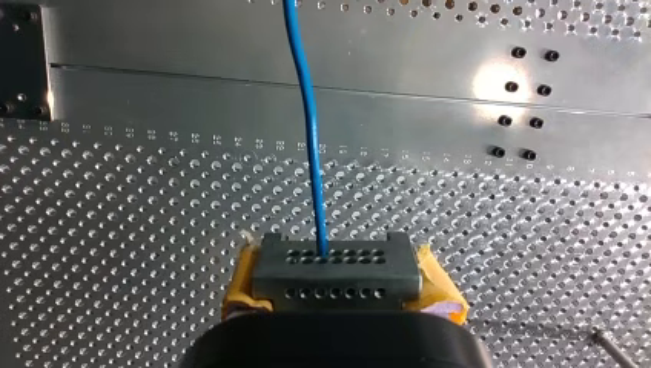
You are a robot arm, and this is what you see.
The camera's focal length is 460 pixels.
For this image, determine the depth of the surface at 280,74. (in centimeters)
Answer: The distance between the lens and the surface at 280,74 is 42.0 centimeters.
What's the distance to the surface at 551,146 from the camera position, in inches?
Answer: Measured from the camera, the surface at 551,146 is 17.4 inches away.
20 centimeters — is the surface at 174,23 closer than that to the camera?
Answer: No
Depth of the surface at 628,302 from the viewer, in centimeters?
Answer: Relative to the camera, the surface at 628,302 sits at a depth of 49.3 centimeters.
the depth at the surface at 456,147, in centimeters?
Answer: The surface at 456,147 lies at roughly 44.1 centimeters from the camera.
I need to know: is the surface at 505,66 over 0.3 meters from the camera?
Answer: Yes
